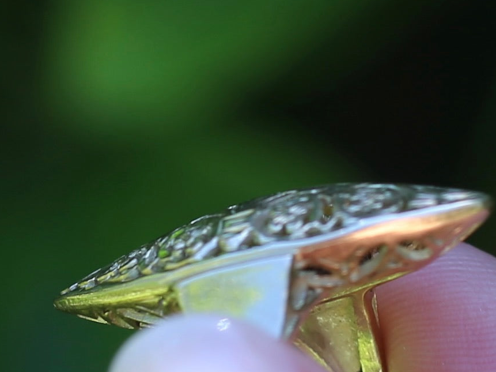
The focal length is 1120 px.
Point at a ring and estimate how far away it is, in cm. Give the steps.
Pixel: (291, 270)
Opposite edges: (55, 300), (487, 214)
Size in pixels = sqrt((487 - 55)**2 + (300 - 214)**2) = 440 px
True size ~ 2.4 cm
Depth = focal length * true size / size in pixels = 1120 * 2.4 / 440 = 6.1 cm
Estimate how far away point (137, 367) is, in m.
0.054
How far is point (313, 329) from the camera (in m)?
0.072
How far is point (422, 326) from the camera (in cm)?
8.7
